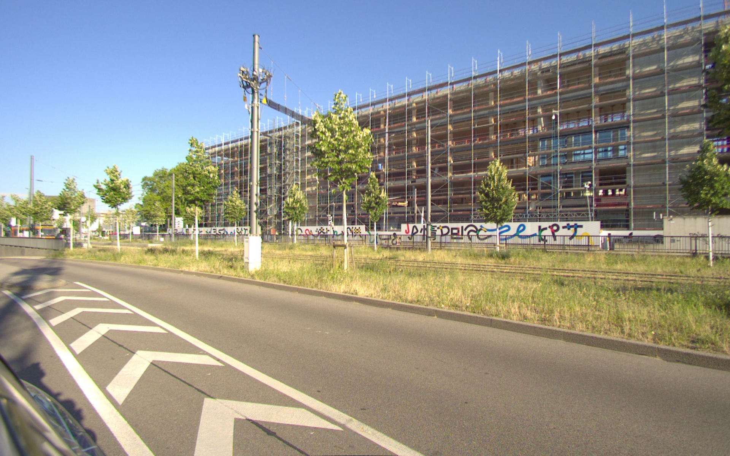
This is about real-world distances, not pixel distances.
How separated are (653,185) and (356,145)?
3525 cm

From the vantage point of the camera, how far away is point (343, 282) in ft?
30.6

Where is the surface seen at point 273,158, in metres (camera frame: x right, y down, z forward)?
(-14.93, -11.55, 66.02)

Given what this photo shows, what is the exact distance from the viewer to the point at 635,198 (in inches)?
1435

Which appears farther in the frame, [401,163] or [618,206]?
[401,163]

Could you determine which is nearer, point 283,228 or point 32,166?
point 32,166

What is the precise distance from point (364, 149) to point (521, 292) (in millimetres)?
6599

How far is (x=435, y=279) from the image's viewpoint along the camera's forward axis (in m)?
11.2

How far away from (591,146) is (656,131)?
548 cm

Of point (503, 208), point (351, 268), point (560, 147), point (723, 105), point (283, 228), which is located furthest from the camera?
point (283, 228)

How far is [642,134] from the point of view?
36.3 metres

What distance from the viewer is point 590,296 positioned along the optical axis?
826 centimetres

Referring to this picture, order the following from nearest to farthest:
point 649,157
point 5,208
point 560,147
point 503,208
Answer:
point 503,208
point 649,157
point 560,147
point 5,208

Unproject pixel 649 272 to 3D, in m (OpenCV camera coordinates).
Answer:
(12.18, 1.87, 15.91)

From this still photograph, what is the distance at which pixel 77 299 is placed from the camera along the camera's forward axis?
879 cm

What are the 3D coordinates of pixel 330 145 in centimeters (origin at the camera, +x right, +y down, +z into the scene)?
(-89, -248, 1197)

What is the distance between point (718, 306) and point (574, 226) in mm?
29255

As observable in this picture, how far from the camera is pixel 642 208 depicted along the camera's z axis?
35.8 metres

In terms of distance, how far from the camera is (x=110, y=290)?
10.3 m

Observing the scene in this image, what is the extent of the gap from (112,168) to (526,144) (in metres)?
40.4

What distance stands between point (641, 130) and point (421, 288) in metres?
39.4

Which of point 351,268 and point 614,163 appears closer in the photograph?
point 351,268

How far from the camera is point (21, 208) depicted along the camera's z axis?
44.2 m
